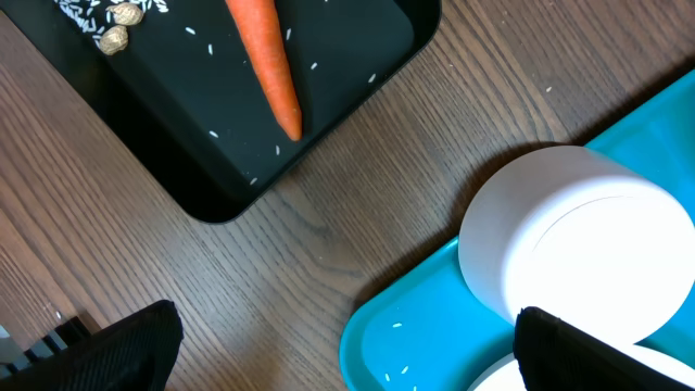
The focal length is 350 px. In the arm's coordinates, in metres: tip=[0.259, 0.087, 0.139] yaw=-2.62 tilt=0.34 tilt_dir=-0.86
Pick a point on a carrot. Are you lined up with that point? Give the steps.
Carrot: pixel (264, 36)
Spot straight below the gripper: (362, 220)
Gap right in the image ≈ -0.058 m
Gap up in the image ≈ 0.113 m
Image right, in the arm's axes = (cos(yaw), sin(yaw)) = (cos(-2.62), sin(-2.62)) = (-0.867, -0.498)
Image up, in the arm's axes = (-sin(yaw), cos(yaw)) = (0.498, -0.867)
Move = gap right * image right + gap up * image up = -0.058 * (-0.867, -0.498) + 0.113 * (0.498, -0.867) = (0.107, -0.069) m
Target = tip + move = (0.259, 0.087) + (0.107, -0.069) = (0.366, 0.018) m
Length of the move = sqrt(0.107^2 + (-0.069)^2) = 0.127 m
Lined up (within 0.02 m)? 0.127 >= 0.02, so no
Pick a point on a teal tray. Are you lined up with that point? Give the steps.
Teal tray: pixel (424, 331)
Spot straight below the gripper: (362, 220)
Gap right in the image ≈ 0.044 m
Gap up in the image ≈ -0.077 m
Image right, in the arm's axes = (cos(yaw), sin(yaw)) = (cos(-2.62), sin(-2.62)) = (-0.867, -0.498)
Image up, in the arm's axes = (-sin(yaw), cos(yaw)) = (0.498, -0.867)
Move = gap right * image right + gap up * image up = 0.044 * (-0.867, -0.498) + (-0.077) * (0.498, -0.867) = (-0.076, 0.045) m
Target = tip + move = (0.259, 0.087) + (-0.076, 0.045) = (0.183, 0.132) m
Length of the move = sqrt((-0.076)^2 + 0.045^2) = 0.088 m
Lined up (within 0.02 m)? 0.088 >= 0.02, so no
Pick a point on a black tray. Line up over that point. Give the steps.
Black tray: pixel (167, 92)
Spot straight below the gripper: (362, 220)
Gap right in the image ≈ -0.132 m
Gap up in the image ≈ 0.085 m
Image right, in the arm's axes = (cos(yaw), sin(yaw)) = (cos(-2.62), sin(-2.62)) = (-0.867, -0.498)
Image up, in the arm's axes = (-sin(yaw), cos(yaw)) = (0.498, -0.867)
Move = gap right * image right + gap up * image up = -0.132 * (-0.867, -0.498) + 0.085 * (0.498, -0.867) = (0.157, -0.008) m
Target = tip + move = (0.259, 0.087) + (0.157, -0.008) = (0.416, 0.079) m
Length of the move = sqrt(0.157^2 + (-0.008)^2) = 0.157 m
Lined up to begin with (within 0.02 m)? 0.157 >= 0.02, so no
